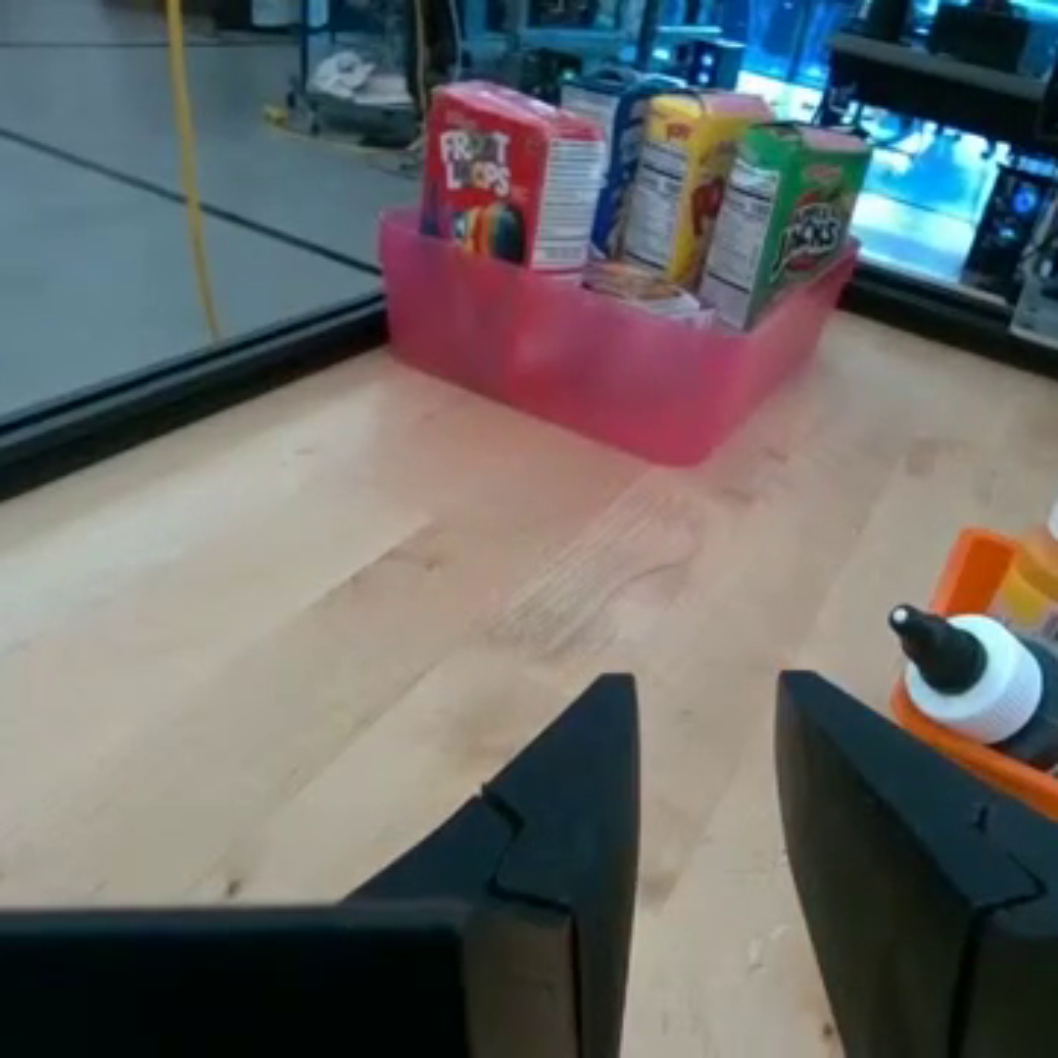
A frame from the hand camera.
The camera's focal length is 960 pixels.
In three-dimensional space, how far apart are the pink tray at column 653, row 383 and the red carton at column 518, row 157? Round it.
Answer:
They're about 0.11 m apart.
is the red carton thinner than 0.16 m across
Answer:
Yep
